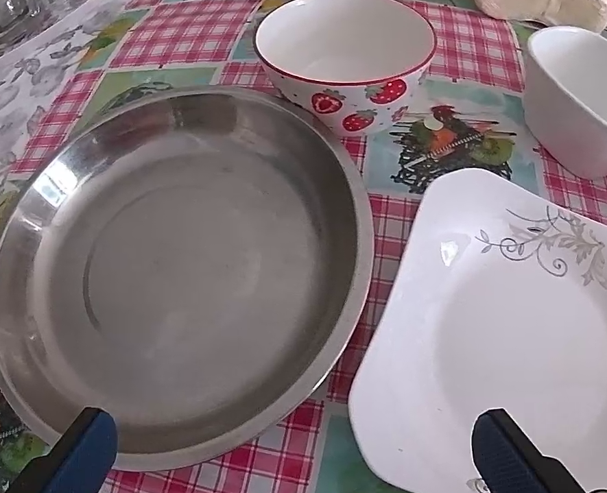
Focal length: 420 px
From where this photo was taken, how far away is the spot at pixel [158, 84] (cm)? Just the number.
32.5
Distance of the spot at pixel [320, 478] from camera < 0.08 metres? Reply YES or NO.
NO
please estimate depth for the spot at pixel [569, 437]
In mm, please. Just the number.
166
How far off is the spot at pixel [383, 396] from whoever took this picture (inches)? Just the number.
6.6
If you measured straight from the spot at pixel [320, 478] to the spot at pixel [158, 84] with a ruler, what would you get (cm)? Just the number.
31.7
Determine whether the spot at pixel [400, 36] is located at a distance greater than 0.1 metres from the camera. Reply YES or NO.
YES
